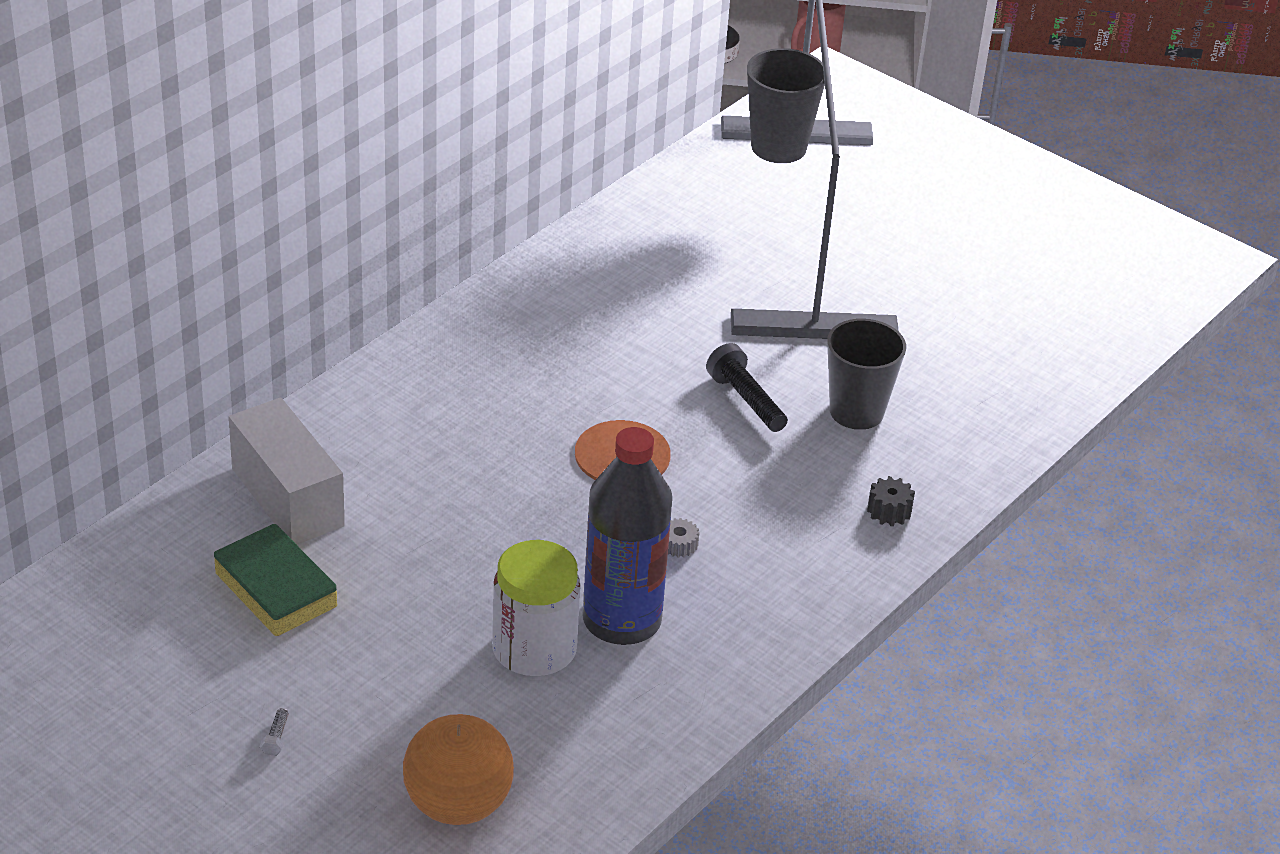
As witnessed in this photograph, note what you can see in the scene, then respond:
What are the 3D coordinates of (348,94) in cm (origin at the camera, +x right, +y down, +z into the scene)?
(-27.8, -31.7, 238.5)

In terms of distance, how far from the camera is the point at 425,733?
6.203ft

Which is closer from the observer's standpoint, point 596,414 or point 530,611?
point 530,611

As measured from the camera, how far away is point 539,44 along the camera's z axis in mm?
2600

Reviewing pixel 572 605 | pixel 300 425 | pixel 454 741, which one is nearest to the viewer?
pixel 454 741

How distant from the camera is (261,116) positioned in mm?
2297

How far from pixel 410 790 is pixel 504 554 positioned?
218 millimetres

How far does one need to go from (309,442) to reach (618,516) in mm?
319

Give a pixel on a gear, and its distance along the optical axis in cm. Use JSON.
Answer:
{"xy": [683, 538], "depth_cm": 214.9}

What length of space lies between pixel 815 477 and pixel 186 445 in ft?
2.068

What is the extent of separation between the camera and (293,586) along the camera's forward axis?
206.5 cm

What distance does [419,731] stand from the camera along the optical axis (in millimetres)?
1901

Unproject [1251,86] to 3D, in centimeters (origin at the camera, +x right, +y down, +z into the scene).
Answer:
(109.6, -61.0, 448.7)

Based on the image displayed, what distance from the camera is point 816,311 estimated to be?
238.2 cm

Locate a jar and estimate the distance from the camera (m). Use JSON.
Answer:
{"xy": [536, 608], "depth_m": 1.984}

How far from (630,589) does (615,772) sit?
0.505 ft

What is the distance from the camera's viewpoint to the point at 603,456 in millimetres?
2240

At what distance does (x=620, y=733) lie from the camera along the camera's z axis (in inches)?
78.60

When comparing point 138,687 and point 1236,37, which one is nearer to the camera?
point 138,687
